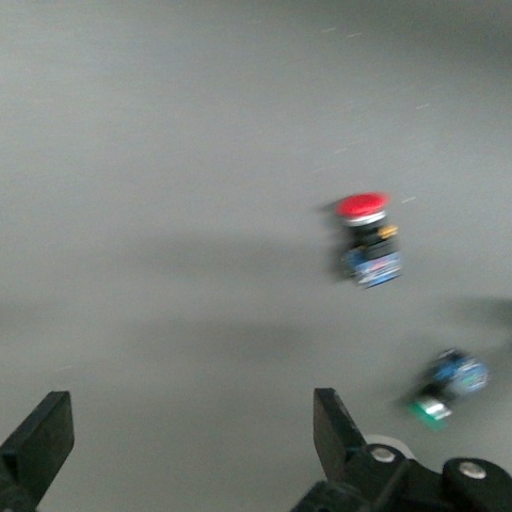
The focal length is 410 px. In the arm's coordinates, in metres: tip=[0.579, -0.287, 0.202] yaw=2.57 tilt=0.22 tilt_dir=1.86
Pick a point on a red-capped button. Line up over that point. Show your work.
Red-capped button: pixel (361, 205)
Going straight down, the gripper lands at: (170, 280)
Error right in the image ~ 0.164 m
Error up in the image ~ 0.061 m
Image right, in the arm's axes = (cos(yaw), sin(yaw)) = (cos(2.57), sin(2.57)) = (-0.841, 0.541)
Image up, in the arm's axes = (-sin(yaw), cos(yaw)) = (-0.541, -0.841)
Move = error right * image right + error up * image up = 0.164 * (-0.841, 0.541) + 0.061 * (-0.541, -0.841) = (-0.171, 0.037) m
Goal = tip + move = (0.579, -0.287) + (-0.171, 0.037) = (0.408, -0.250) m
Length of the move = sqrt((-0.171)**2 + 0.037**2) = 0.175 m
Lined up to begin with (within 0.02 m)? 0.175 >= 0.02, so no
